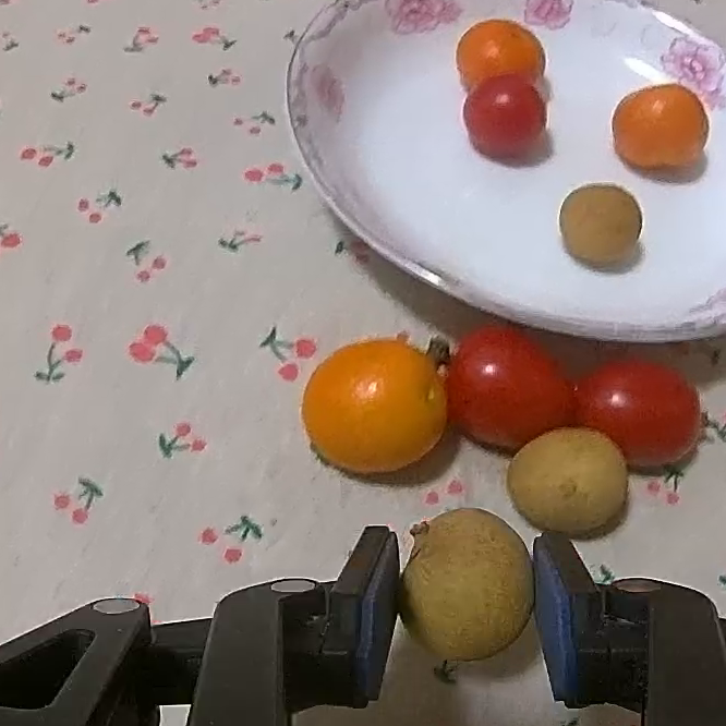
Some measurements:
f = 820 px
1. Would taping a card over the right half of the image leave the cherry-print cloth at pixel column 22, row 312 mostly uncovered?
yes
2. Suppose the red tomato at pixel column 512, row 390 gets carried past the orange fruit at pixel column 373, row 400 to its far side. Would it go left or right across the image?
left
